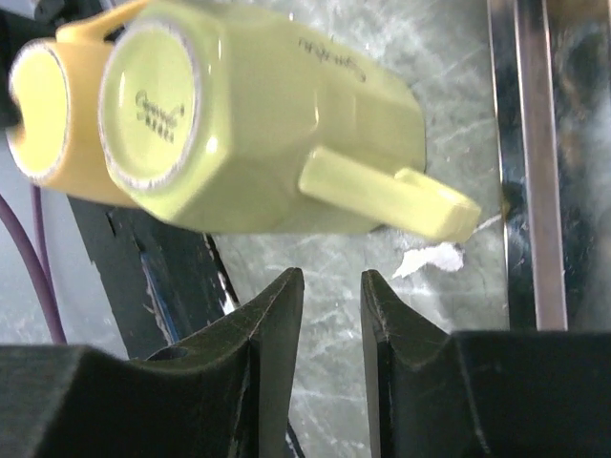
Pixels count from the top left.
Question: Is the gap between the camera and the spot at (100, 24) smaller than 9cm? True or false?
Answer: false

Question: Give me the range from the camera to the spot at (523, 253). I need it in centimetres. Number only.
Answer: 15.9

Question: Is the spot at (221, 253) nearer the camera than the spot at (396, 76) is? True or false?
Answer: false

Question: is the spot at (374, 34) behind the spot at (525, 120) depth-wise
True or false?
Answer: true

